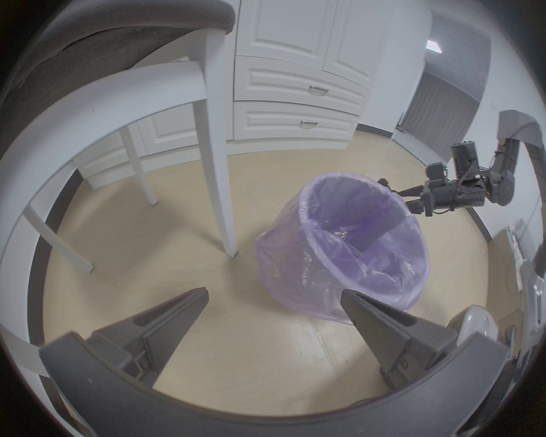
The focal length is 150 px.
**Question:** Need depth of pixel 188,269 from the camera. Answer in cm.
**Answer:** 33.6 centimeters

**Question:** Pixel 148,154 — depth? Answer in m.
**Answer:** 0.500 meters

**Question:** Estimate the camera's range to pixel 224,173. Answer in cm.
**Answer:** 19.1 centimeters

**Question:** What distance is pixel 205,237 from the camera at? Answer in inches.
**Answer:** 15.8 inches

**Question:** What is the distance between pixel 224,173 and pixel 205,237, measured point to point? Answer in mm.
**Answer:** 271 millimeters

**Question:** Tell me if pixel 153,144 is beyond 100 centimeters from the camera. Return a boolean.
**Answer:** false

